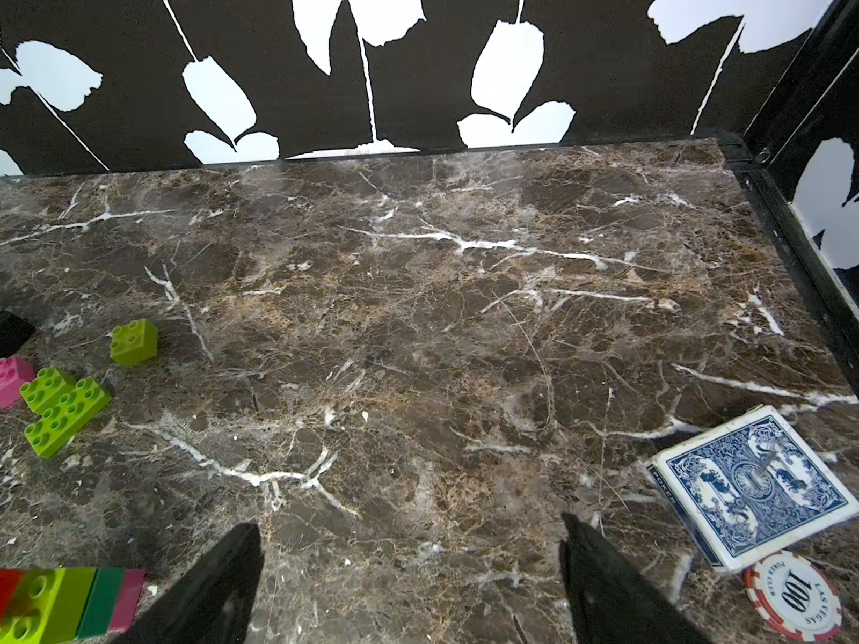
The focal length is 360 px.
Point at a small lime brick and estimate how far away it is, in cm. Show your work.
Location: (135, 342)
Endpoints: (127, 324), (141, 362)
Span in the image = √((141 − 127)² + (362 − 324)²) = 40 px
True span ≈ 3.7 cm
Depth = focal length × true span ÷ span in the image = 360 × 3.7 ÷ 40 = 33.3 cm
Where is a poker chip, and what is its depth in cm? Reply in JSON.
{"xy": [792, 600], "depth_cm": 20.7}
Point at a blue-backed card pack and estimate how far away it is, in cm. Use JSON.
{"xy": [755, 491], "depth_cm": 22.4}
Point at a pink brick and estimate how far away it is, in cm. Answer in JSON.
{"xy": [6, 380], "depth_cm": 33.2}
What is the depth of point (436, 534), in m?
0.249
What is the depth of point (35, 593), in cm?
18.3
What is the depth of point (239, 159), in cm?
53.6
